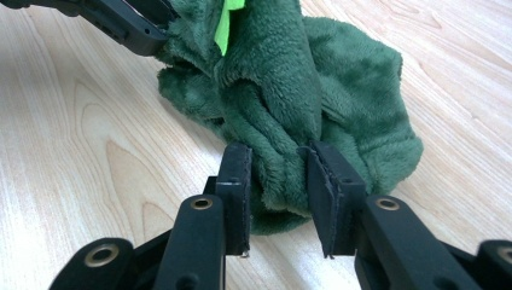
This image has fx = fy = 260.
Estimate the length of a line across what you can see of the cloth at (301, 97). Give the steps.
True size ~ 12.0 cm
Edges: (200, 122), (398, 75)
Size in the image = sqrt((398 - 200)**2 + (122 - 75)**2) = 204 px
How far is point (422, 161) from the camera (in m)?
0.17
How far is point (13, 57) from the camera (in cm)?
22.9
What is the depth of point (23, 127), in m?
0.19
